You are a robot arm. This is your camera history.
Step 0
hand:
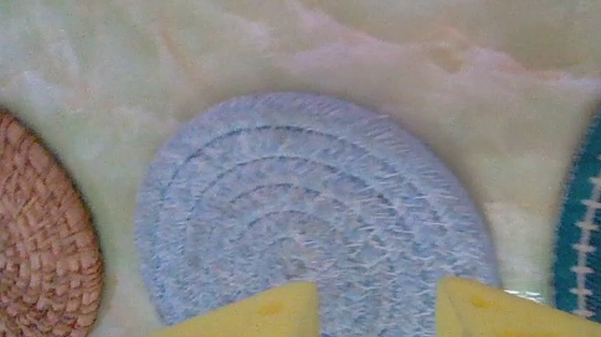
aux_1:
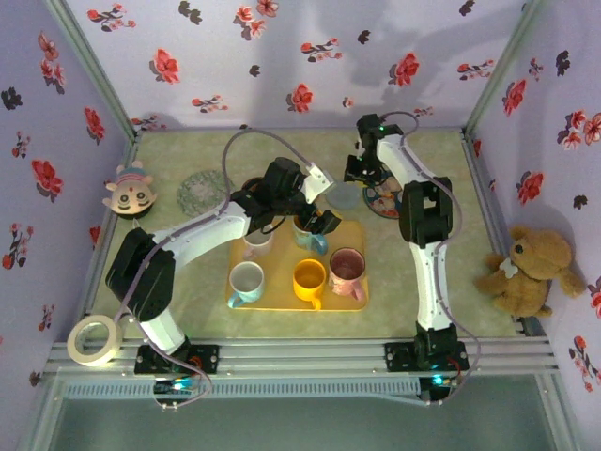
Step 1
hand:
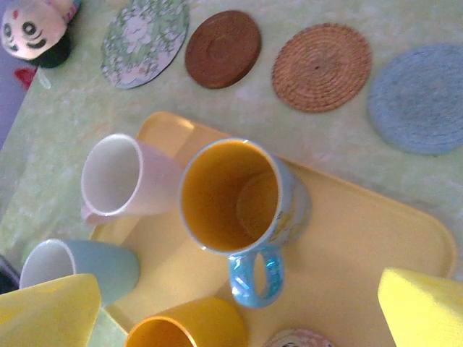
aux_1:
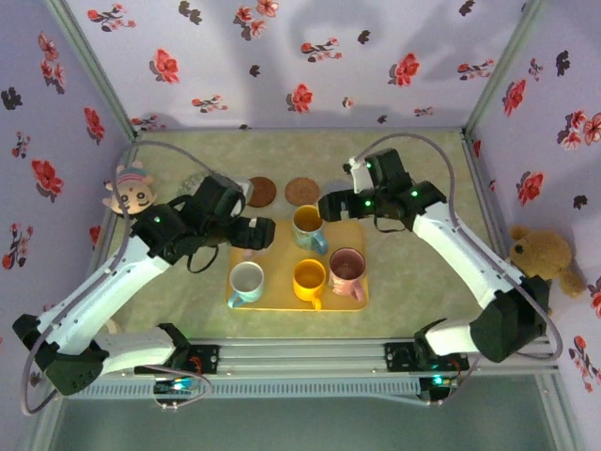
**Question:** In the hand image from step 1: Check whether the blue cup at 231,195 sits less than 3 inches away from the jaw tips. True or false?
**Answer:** false

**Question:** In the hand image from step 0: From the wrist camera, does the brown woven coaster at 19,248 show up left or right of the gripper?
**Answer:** left

